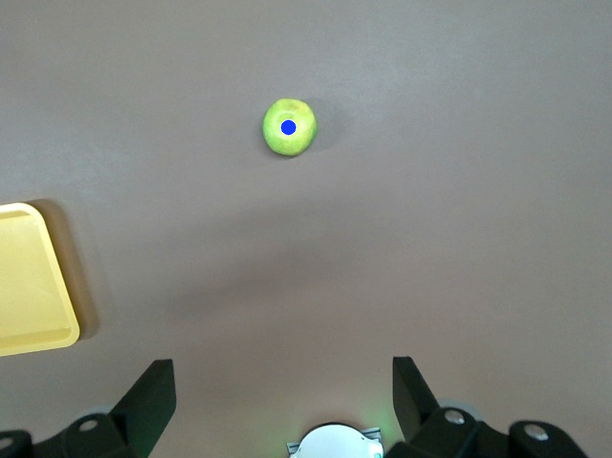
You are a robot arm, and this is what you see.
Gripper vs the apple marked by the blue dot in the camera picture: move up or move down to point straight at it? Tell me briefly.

Direction: up.

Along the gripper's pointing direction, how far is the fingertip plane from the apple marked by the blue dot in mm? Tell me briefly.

The apple marked by the blue dot is 386 millimetres ahead.

